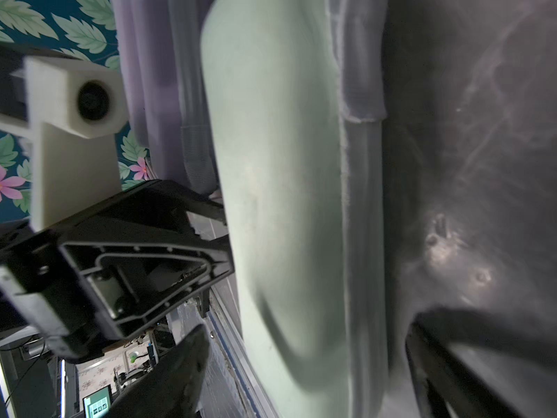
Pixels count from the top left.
Need the closer of point <344, 195> and point <134, 290> to the camera.
Answer: point <344, 195>
Compare the depth of point <454, 171> and point <82, 127>. Which is farther?
Answer: point <82, 127>
How far into the scene is point <261, 40>, counting from the camera?
Answer: 7.6 cm
how far away is point <88, 86> from the camera in this shot
Answer: 12.8 cm
Let me know the depth of point <84, 337>.
Answer: 14.8 cm
What's the as-the-crow-flies distance from point <82, 127> to point <84, 337>?
Answer: 11.0 cm
